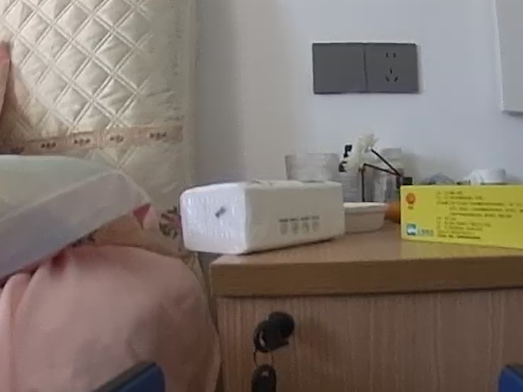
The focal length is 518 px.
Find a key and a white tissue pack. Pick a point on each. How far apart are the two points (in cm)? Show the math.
Key: at (265, 391), depth ≈ 37.2 cm
White tissue pack: at (265, 216), depth ≈ 43.2 cm
Offset across the image ≈ 13.3 cm
Depth offset = 43.2 − 37.2 = 6.0 cm
Total distance = √(offset across the image² + depth offset²) = √(13.3² + 6.0²) = 14.6 cm
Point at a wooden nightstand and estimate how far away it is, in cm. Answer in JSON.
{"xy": [437, 265], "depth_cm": 38.5}
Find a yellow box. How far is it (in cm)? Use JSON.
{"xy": [484, 218], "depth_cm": 43.4}
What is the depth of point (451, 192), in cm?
45.7
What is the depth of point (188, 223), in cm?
46.0
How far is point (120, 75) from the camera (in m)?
0.66
